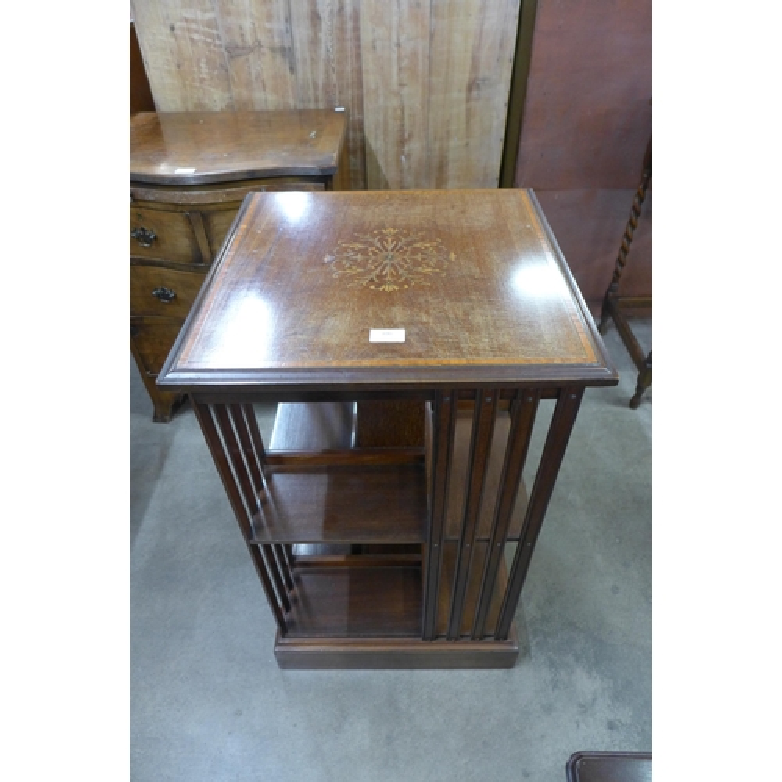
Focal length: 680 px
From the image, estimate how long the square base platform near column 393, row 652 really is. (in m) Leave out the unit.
0.44
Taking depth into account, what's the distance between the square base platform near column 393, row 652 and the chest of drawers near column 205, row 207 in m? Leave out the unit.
0.91
